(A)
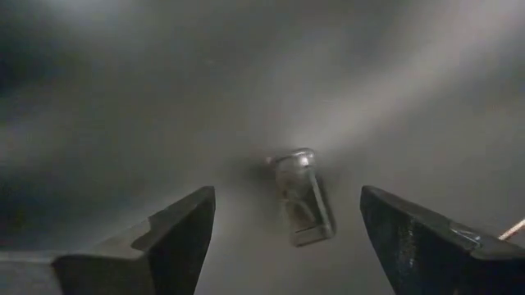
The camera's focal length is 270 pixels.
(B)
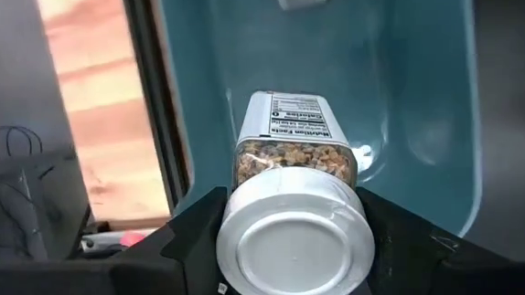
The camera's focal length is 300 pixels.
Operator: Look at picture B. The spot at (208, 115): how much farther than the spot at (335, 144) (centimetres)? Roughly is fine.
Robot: 18
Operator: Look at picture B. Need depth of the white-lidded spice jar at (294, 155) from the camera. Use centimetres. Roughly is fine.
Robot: 9
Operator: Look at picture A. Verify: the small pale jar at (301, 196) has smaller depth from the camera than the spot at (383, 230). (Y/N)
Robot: N.
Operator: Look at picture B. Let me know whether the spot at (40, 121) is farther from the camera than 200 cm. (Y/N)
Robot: N.
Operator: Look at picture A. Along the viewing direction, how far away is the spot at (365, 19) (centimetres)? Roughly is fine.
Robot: 25
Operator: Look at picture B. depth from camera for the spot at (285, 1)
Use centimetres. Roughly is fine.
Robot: 27
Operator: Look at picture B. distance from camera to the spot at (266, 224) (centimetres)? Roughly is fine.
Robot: 8
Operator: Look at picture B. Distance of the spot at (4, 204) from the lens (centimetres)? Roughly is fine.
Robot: 110
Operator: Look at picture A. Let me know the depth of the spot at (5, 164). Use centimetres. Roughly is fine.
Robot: 24
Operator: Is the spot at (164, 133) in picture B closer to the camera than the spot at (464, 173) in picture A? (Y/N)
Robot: N.
